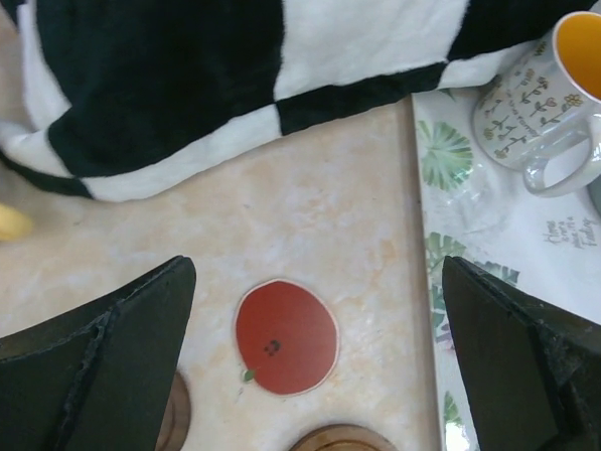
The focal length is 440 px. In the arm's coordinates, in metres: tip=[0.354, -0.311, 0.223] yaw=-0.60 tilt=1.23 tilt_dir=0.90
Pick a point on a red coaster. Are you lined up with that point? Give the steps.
Red coaster: at (286, 332)
Where the gripper would land, going straight down: (259, 324)
Gap right in the picture ≈ 0.022 m
Gap up in the picture ≈ -0.006 m
Picture right, in the arm's axes = (cos(yaw), sin(yaw)) = (cos(-0.60), sin(-0.60)) = (0.825, -0.565)
Picture up, in the arm's axes = (-sin(yaw), cos(yaw)) = (0.565, 0.825)
Move = gap right * picture right + gap up * picture up = 0.022 * (0.825, -0.565) + (-0.006) * (0.565, 0.825) = (0.015, -0.017) m
Goal = tip + move = (0.354, -0.311) + (0.015, -0.017) = (0.369, -0.328) m
Distance to move = sqrt(0.015^2 + (-0.017)^2) = 0.023 m
Lined up (within 0.02 m)? 0.023 >= 0.02, so no
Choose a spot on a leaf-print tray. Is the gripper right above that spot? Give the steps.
Leaf-print tray: at (539, 240)
Where the gripper would land, going straight down: (259, 324)
Gap right in the picture ≈ 0.255 m
Gap up in the picture ≈ 0.081 m
Picture right, in the arm's axes = (cos(yaw), sin(yaw)) = (cos(-0.60), sin(-0.60)) = (0.825, -0.565)
Picture up, in the arm's axes = (-sin(yaw), cos(yaw)) = (0.565, 0.825)
Move = gap right * picture right + gap up * picture up = 0.255 * (0.825, -0.565) + 0.081 * (0.565, 0.825) = (0.256, -0.077) m
Goal = tip + move = (0.354, -0.311) + (0.256, -0.077) = (0.610, -0.388) m
Distance to move = sqrt(0.256^2 + (-0.077)^2) = 0.267 m
Lined up (within 0.02 m)? 0.267 >= 0.02, so no
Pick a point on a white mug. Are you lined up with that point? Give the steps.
White mug: at (533, 101)
Where the gripper would land, going straight down: (259, 324)
Gap right in the picture ≈ 0.198 m
Gap up in the picture ≈ 0.167 m
Picture right, in the arm's axes = (cos(yaw), sin(yaw)) = (cos(-0.60), sin(-0.60)) = (0.825, -0.565)
Picture up, in the arm's axes = (-sin(yaw), cos(yaw)) = (0.565, 0.825)
Move = gap right * picture right + gap up * picture up = 0.198 * (0.825, -0.565) + 0.167 * (0.565, 0.825) = (0.258, 0.026) m
Goal = tip + move = (0.354, -0.311) + (0.258, 0.026) = (0.612, -0.285) m
Distance to move = sqrt(0.258^2 + 0.026^2) = 0.259 m
Lined up (within 0.02 m)? 0.259 >= 0.02, so no
